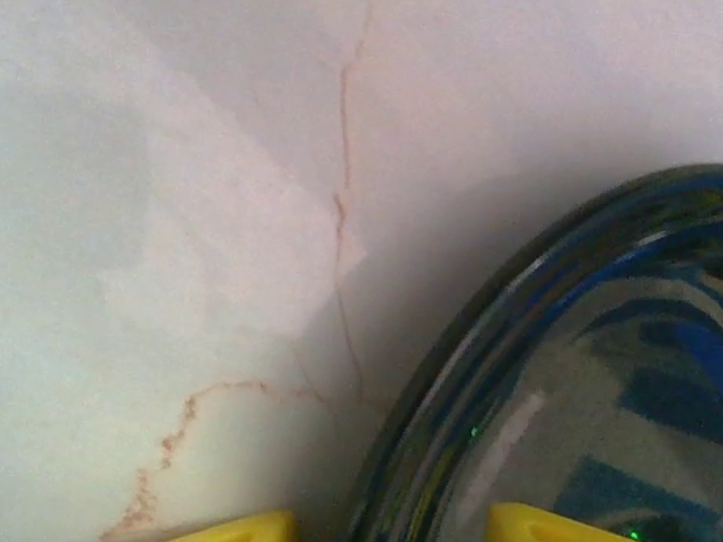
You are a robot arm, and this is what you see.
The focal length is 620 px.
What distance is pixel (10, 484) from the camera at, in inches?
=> 2.8 in.
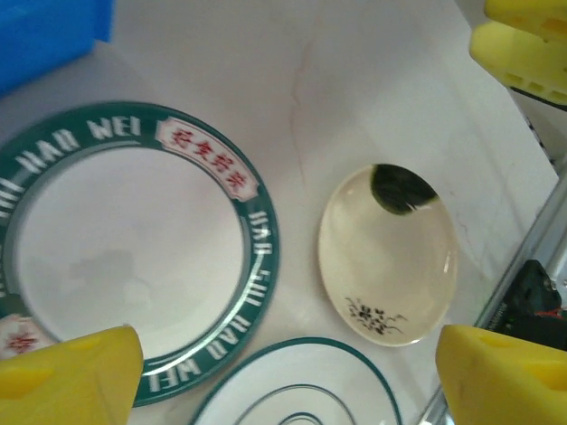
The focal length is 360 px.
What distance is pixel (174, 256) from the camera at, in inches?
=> 9.1 in.
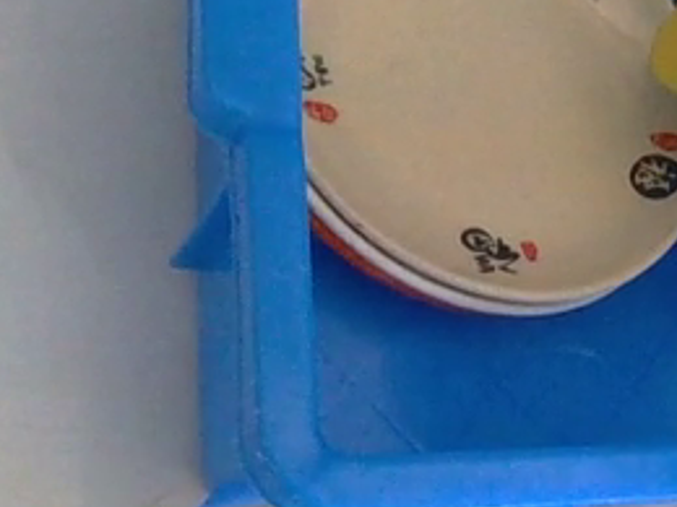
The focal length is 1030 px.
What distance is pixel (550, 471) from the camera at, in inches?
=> 7.8 in.
